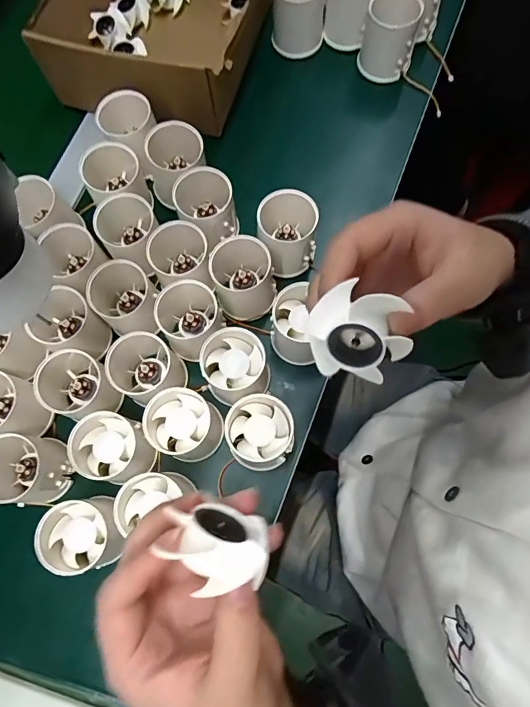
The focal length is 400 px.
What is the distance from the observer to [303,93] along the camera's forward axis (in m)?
0.509

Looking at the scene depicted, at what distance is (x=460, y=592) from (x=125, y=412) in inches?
10.99

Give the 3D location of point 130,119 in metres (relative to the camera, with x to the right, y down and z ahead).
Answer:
(-0.129, -0.219, 0.421)

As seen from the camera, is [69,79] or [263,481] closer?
[263,481]

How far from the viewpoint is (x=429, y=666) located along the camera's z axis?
0.250m

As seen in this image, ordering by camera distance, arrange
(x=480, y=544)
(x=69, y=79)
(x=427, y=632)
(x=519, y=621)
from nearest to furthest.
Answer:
1. (x=519, y=621)
2. (x=480, y=544)
3. (x=427, y=632)
4. (x=69, y=79)

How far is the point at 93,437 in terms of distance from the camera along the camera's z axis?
0.310 m

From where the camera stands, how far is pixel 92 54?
0.402m

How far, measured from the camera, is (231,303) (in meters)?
0.375

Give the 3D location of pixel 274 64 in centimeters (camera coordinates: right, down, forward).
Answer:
(1.0, -31.7, 49.9)

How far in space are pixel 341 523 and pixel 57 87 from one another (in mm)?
548

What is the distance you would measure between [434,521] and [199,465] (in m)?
0.189

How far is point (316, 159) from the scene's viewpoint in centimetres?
54.0

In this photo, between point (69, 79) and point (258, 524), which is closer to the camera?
point (258, 524)

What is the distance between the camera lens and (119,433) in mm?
313

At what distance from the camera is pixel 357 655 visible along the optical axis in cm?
17.6

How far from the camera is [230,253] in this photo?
0.393 meters

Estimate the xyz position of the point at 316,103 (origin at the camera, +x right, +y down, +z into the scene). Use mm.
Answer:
(59, -282, 509)

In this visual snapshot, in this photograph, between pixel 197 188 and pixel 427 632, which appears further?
pixel 197 188

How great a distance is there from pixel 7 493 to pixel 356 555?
1.102 ft

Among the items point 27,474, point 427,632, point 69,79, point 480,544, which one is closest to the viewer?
point 480,544

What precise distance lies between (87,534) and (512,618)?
10.81 inches
